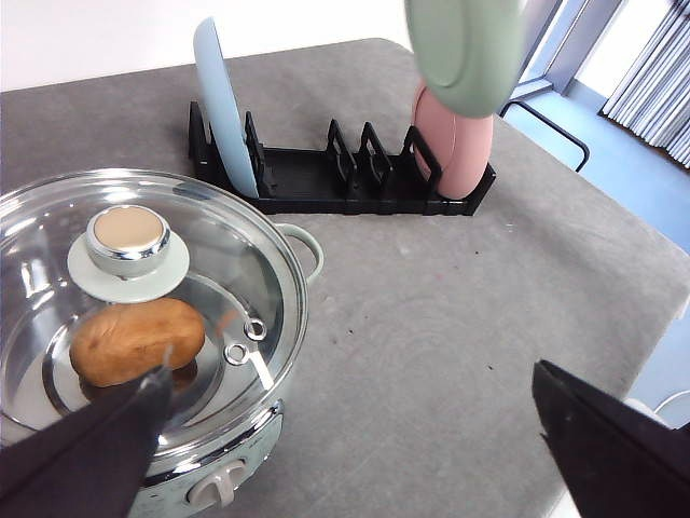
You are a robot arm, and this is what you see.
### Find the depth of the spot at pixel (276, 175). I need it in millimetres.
676 millimeters.

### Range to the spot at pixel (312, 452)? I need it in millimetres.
438 millimeters.

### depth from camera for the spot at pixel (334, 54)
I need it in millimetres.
1005 millimeters.

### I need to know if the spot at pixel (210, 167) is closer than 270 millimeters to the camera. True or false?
False.

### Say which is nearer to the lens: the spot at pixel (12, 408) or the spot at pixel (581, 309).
The spot at pixel (12, 408).

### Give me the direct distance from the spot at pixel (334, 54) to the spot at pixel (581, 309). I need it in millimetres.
687 millimeters.

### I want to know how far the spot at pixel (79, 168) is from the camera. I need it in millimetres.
591 millimeters.

